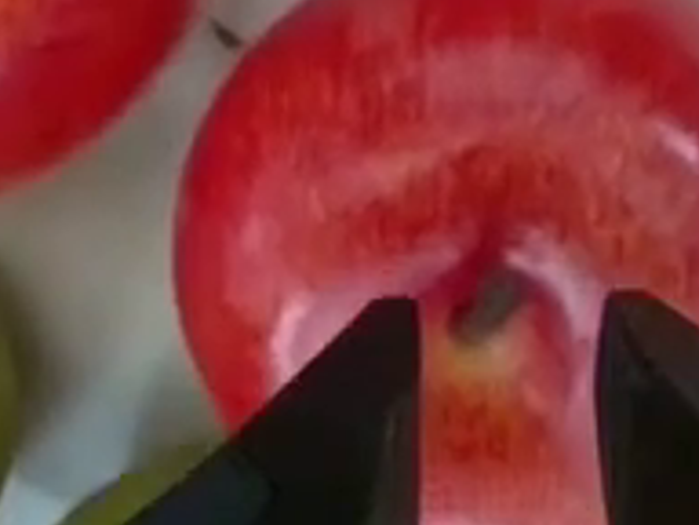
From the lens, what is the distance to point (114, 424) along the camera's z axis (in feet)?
0.75

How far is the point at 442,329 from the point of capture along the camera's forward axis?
0.13 metres

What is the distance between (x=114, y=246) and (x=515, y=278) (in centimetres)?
10.6

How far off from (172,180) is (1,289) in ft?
0.13

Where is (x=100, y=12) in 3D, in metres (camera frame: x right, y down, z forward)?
(-0.029, -0.029, 0.136)

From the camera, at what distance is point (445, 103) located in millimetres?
125

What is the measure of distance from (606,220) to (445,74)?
2.3cm

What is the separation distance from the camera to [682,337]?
0.09 meters

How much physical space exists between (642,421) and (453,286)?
1.67 inches

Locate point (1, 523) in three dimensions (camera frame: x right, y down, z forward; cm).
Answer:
(-6.9, 5.1, 24.4)

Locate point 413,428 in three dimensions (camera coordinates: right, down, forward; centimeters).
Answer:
(0.5, 1.3, 9.3)

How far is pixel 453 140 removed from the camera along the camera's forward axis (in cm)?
12.4

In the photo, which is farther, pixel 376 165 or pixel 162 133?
pixel 162 133

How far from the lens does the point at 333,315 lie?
0.13 metres

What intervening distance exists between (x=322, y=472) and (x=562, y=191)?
0.06 meters

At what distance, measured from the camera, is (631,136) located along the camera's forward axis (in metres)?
0.12

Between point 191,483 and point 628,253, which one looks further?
point 628,253

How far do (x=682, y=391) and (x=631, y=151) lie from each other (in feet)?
0.15

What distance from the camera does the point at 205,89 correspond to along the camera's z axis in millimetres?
199

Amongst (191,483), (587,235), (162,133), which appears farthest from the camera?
(162,133)

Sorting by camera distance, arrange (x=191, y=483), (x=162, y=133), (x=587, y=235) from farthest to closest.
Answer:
(x=162, y=133) > (x=587, y=235) > (x=191, y=483)

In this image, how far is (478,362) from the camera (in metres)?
0.13
